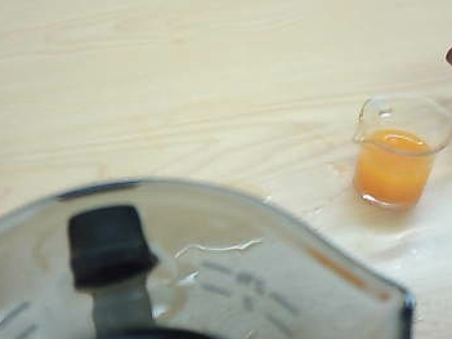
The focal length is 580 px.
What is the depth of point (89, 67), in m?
0.53
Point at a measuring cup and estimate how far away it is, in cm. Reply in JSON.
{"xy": [403, 129], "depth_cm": 42.2}
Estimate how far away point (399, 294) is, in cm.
37.0
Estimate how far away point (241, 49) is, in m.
0.54
